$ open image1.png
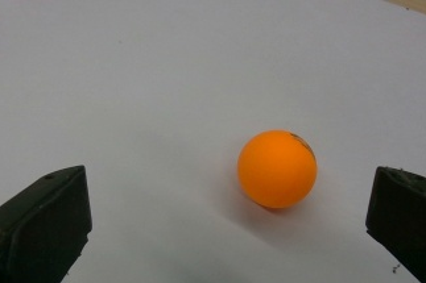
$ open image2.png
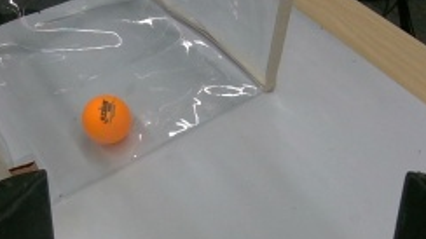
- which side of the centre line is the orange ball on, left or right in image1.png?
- right
